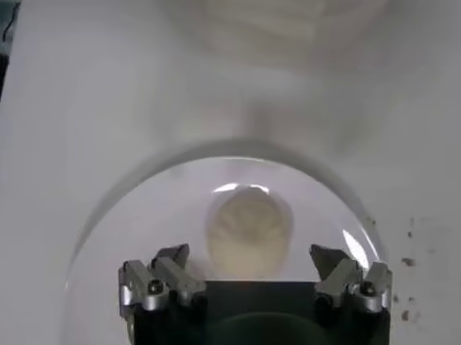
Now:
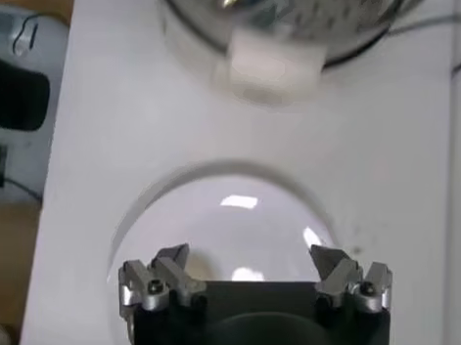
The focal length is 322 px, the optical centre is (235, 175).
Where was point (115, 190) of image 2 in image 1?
[78, 178]
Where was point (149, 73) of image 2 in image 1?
[125, 21]
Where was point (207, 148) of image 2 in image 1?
[206, 119]
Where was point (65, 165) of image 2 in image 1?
[9, 145]
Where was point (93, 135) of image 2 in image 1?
[48, 104]
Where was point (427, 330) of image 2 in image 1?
out of view
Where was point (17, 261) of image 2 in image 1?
hidden
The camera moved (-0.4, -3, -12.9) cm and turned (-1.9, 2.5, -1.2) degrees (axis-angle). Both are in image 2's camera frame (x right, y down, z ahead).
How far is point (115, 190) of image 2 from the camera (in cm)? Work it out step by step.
In image 1: (78, 178)
Lens distortion: small
Without the rotation = (78, 178) rotated by (1.9, -2.5, 1.2) degrees = (60, 164)
Shift in x = 60 − 115 = -55 px
Pixels from centre = 60 − 235 = -175 px
Depth = (focal length × move right − pixels from centre × move ahead) / shift = (322 × (-0.4) − (-175) × (-12.9)) / (-55) = (-128.8 − 2257.5) / (-55) = -2386.3 / (-55) = 43.4 cm
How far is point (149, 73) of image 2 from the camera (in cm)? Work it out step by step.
In image 1: (125, 21)
Lens distortion: small
Without the rotation = (125, 21) rotated by (1.9, -2.5, 1.2) degrees = (111, 3)
Shift in y = 3 − 73 = -70 px
Pixels from centre = 3 − 175 = -172 px
Depth = (focal length × move down − pixels from centre × move ahead) / shift = (322 × (-3) − (-172) × (-12.9)) / (-70) = (-966 − 2218.8) / (-70) = -3184.8 / (-70) = 45.5 cm
